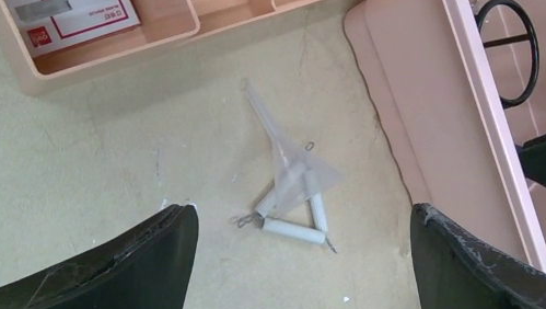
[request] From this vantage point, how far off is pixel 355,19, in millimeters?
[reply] Roughly 386mm.
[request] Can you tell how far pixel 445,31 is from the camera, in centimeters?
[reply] Approximately 29.7cm.
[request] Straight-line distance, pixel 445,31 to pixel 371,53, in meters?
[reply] roughly 0.094m
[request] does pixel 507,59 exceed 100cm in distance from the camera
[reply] Nope
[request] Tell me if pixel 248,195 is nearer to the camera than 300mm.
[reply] Nope
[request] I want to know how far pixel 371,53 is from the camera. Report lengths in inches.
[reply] Depth: 15.2in.
